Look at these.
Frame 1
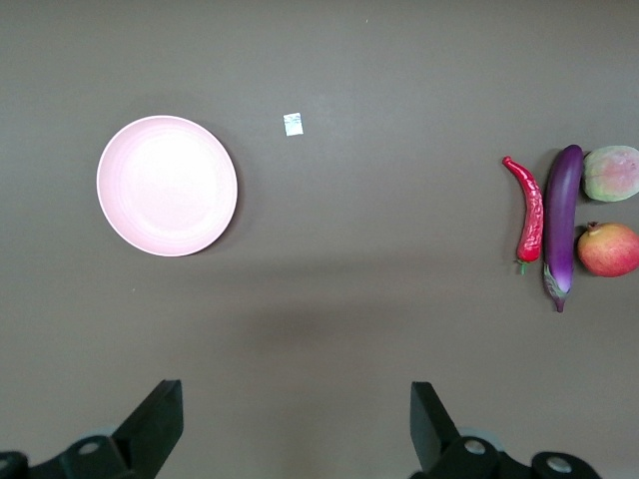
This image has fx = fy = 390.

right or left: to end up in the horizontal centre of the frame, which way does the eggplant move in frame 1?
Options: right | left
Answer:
left
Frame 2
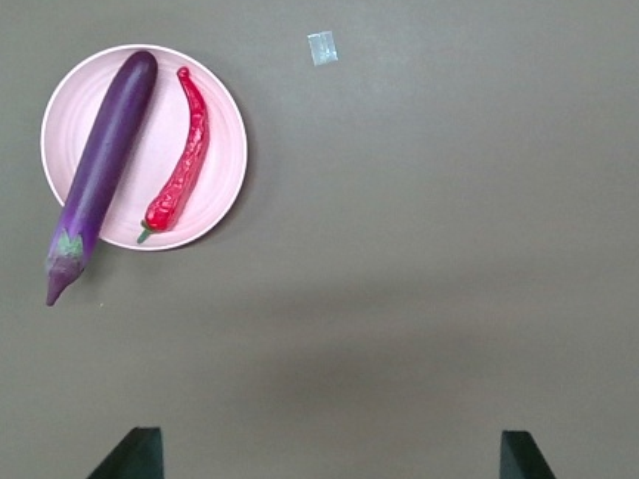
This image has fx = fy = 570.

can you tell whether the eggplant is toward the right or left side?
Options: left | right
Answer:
left
